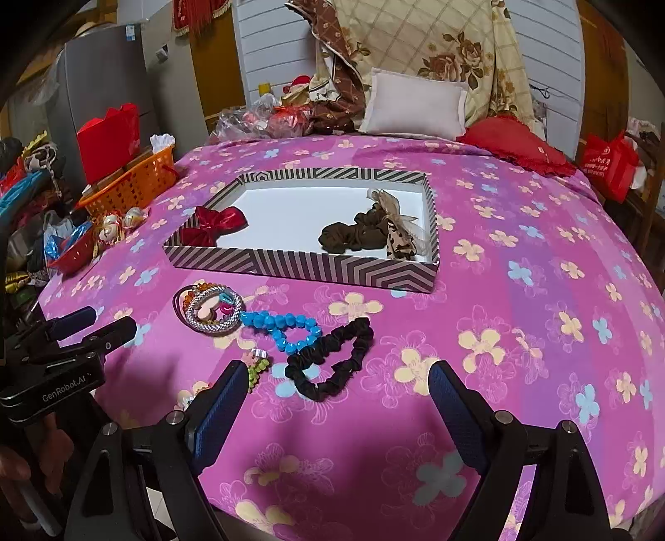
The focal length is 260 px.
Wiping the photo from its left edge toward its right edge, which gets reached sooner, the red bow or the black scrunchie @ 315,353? the red bow
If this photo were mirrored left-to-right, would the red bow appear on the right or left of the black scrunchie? right
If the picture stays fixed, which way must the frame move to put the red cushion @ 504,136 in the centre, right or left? right
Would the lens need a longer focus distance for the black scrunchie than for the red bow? no
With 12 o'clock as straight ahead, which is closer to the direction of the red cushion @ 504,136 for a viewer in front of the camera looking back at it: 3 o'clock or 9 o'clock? 9 o'clock
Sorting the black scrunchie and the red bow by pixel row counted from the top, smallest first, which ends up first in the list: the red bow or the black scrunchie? the red bow
